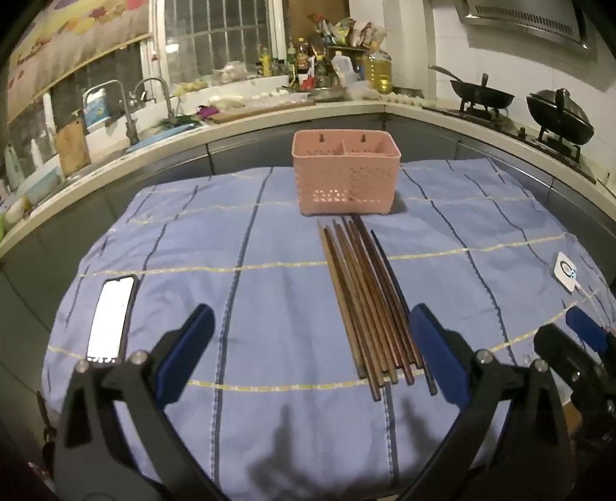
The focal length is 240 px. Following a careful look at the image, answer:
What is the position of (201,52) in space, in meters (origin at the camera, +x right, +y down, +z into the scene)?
(-0.639, -1.110, 0.936)

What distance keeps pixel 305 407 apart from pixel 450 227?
0.34 m

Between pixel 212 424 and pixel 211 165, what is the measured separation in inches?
27.89

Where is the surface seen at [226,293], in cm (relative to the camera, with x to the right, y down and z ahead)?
(-10.4, 5.9, 27.1)

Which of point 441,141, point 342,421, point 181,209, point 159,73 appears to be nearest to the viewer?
point 342,421

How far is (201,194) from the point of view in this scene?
18.35 inches

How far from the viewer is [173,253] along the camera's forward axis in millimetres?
323

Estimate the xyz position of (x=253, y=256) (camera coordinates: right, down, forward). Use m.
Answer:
(-0.080, 0.017, 0.318)

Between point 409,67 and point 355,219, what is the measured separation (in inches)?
50.84

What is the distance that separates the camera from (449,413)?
15.5 centimetres

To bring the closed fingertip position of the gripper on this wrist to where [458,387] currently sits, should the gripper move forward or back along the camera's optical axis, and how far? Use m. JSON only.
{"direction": "back", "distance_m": 0.071}

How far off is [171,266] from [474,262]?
442 mm

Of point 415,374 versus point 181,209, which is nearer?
point 415,374

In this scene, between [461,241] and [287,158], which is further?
[287,158]

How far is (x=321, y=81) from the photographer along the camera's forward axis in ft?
3.44

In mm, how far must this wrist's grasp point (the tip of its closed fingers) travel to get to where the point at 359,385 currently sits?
122

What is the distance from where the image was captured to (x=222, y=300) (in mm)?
263

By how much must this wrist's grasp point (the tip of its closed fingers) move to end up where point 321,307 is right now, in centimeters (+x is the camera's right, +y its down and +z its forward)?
(1.1, 3.5, 12.5)

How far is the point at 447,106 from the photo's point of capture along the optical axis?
986mm

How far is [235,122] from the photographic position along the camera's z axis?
2.154 feet

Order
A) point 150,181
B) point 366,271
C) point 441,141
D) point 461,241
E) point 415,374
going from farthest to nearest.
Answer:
1. point 441,141
2. point 150,181
3. point 461,241
4. point 366,271
5. point 415,374

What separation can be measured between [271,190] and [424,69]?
48.87 inches

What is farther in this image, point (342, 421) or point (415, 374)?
point (415, 374)

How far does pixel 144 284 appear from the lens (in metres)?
0.28

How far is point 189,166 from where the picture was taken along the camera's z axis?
647 millimetres

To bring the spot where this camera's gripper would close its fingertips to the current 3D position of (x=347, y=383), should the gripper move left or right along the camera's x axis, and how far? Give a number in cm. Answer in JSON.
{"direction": "right", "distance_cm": 3.4}

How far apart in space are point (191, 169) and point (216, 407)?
682 millimetres
